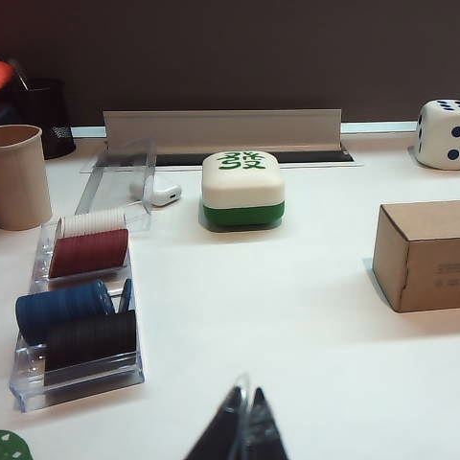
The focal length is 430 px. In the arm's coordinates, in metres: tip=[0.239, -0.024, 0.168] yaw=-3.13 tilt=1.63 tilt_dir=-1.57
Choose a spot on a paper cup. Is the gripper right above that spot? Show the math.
Paper cup: pixel (12, 174)
Going straight down, the gripper lands: below the image
Error right in the image ≈ -0.262 m
Error up in the image ≈ 0.338 m
Image right, in the arm's axes = (cos(yaw), sin(yaw)) = (cos(-3.13), sin(-3.13)) = (-1.000, -0.012)
Image up, in the arm's axes = (-sin(yaw), cos(yaw)) = (0.012, -1.000)
Move = error right · image right + error up · image up = -0.262 · (-1.000, -0.012) + 0.338 · (0.012, -1.000) = (0.266, -0.335) m
Goal = tip + move = (0.239, -0.024) + (0.266, -0.335) = (0.505, -0.359) m
Distance to move = √(0.266² + (-0.335)²) = 0.428 m
Lined up (within 0.02 m)? 0.428 ≥ 0.02, so no
